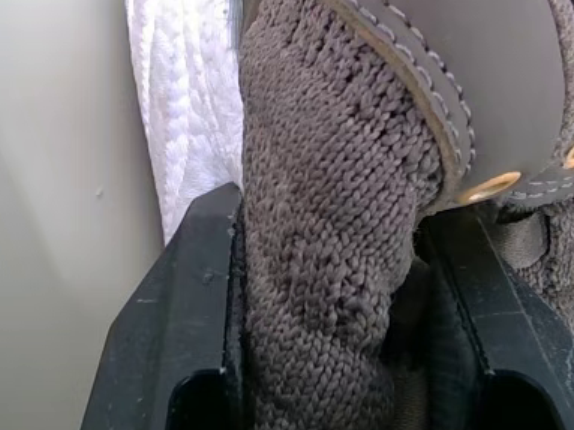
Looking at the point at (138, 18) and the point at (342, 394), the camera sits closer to the point at (342, 394).
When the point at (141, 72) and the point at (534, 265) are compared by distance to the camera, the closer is the point at (534, 265).
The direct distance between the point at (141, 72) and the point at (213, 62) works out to 0.024 m.
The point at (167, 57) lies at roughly 0.109 m from the camera.
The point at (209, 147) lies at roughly 0.103 m from the camera.
